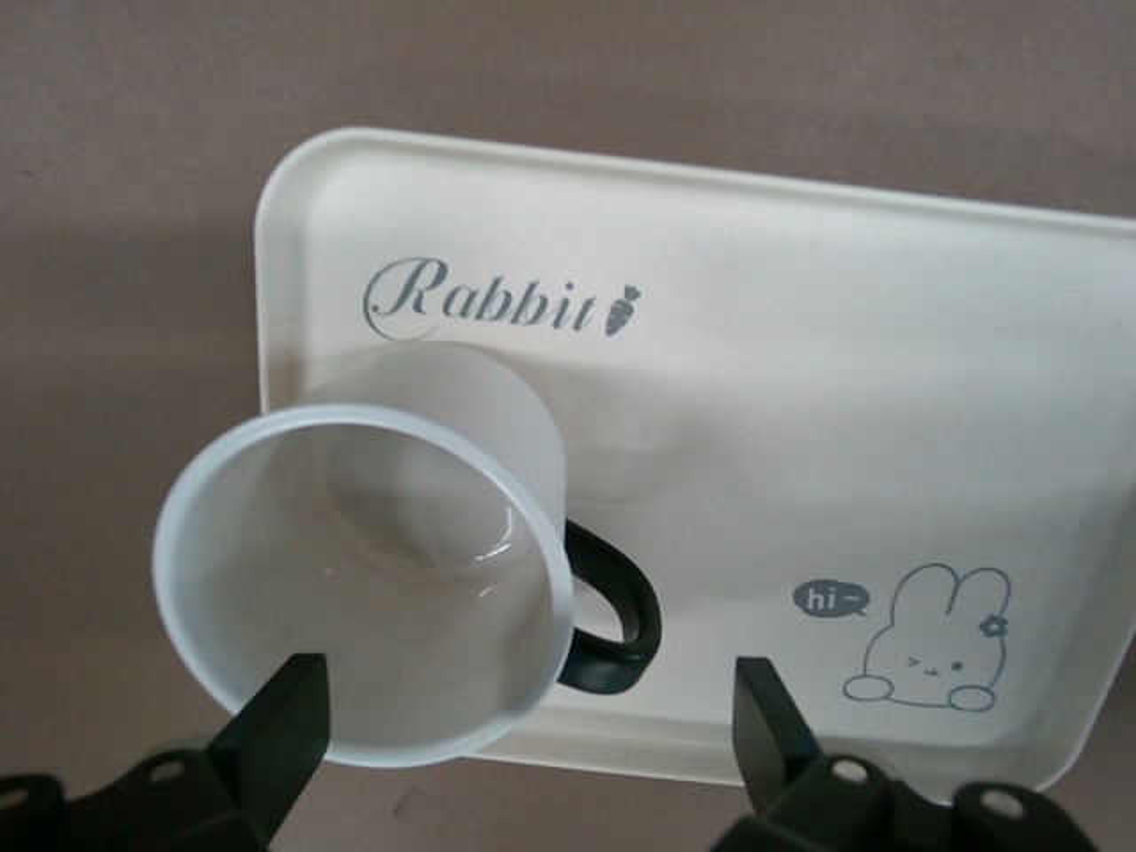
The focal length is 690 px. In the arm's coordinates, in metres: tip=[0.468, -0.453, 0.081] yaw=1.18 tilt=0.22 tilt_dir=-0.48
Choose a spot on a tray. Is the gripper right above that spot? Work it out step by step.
Tray: at (842, 407)
Where the gripper would land: (530, 693)
Error right in the picture: about 0.097 m
Error up in the picture: about 0.048 m
Picture right, in the arm's axes = (cos(yaw), sin(yaw)) = (cos(1.18), sin(1.18)) = (0.381, 0.925)
Picture up, in the arm's axes = (-sin(yaw), cos(yaw)) = (-0.925, 0.381)
Move = error right * picture right + error up * picture up = 0.097 * (0.381, 0.925) + 0.048 * (-0.925, 0.381) = (-0.007, 0.108) m
Goal = tip + move = (0.468, -0.453) + (-0.007, 0.108) = (0.461, -0.345) m
Distance to move = sqrt((-0.007)^2 + 0.108^2) = 0.108 m
Lined up (within 0.02 m)? 0.108 >= 0.02, so no
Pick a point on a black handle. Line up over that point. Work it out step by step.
Black handle: at (606, 666)
Where the gripper would land: (530, 693)
Error right in the picture: about 0.019 m
Error up in the picture: about -0.003 m
Picture right, in the arm's axes = (cos(yaw), sin(yaw)) = (cos(1.18), sin(1.18)) = (0.381, 0.925)
Picture up, in the arm's axes = (-sin(yaw), cos(yaw)) = (-0.925, 0.381)
Move = error right * picture right + error up * picture up = 0.019 * (0.381, 0.925) + (-0.003) * (-0.925, 0.381) = (0.010, 0.016) m
Goal = tip + move = (0.468, -0.453) + (0.010, 0.016) = (0.478, -0.437) m
Distance to move = sqrt(0.010^2 + 0.016^2) = 0.019 m
Lined up to begin with (within 0.02 m)? 0.019 < 0.02, so yes
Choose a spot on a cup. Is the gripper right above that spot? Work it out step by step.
Cup: at (377, 524)
Where the gripper would land: (530, 693)
Error right in the picture: about -0.059 m
Error up in the picture: about 0.008 m
Picture right, in the arm's axes = (cos(yaw), sin(yaw)) = (cos(1.18), sin(1.18)) = (0.381, 0.925)
Picture up, in the arm's axes = (-sin(yaw), cos(yaw)) = (-0.925, 0.381)
Move = error right * picture right + error up * picture up = -0.059 * (0.381, 0.925) + 0.008 * (-0.925, 0.381) = (-0.030, -0.052) m
Goal = tip + move = (0.468, -0.453) + (-0.030, -0.052) = (0.438, -0.505) m
Distance to move = sqrt((-0.030)^2 + (-0.052)^2) = 0.060 m
Lined up (within 0.02 m)? 0.060 >= 0.02, so no
